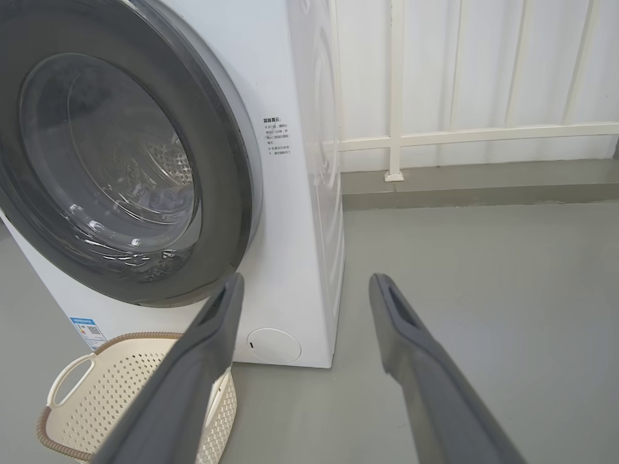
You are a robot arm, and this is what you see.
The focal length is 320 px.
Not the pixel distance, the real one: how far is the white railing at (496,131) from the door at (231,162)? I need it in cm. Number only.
103.8
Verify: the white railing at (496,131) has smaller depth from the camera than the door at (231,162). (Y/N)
N
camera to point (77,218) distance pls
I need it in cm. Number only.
50.5
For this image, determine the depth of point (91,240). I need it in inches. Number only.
19.9
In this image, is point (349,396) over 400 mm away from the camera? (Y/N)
Y
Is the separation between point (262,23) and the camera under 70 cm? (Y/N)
Y
